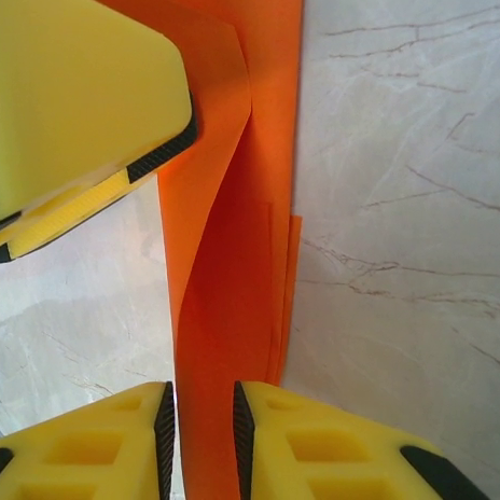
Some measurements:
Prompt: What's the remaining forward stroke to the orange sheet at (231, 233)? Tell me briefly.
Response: 2.8 centimeters.

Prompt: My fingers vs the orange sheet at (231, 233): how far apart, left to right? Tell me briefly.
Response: Estimate: 0.7 centimeters to the right.

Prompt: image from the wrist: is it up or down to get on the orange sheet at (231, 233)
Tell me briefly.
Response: Up, in the camera frame.

